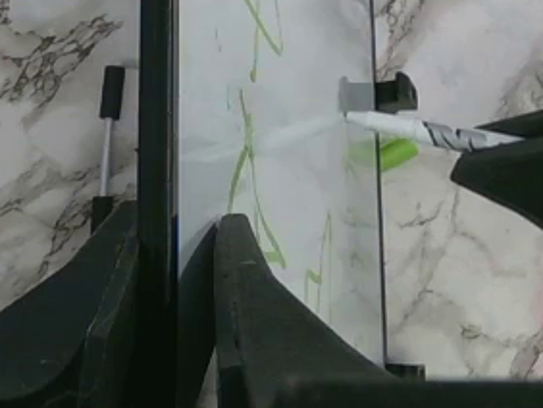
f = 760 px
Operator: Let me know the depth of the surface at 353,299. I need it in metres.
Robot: 0.319
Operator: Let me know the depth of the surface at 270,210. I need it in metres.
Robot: 0.190
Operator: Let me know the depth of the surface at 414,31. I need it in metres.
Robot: 0.458
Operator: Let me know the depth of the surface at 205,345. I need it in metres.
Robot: 0.132
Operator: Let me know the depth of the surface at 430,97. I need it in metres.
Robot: 0.457
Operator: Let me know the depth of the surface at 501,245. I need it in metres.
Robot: 0.467
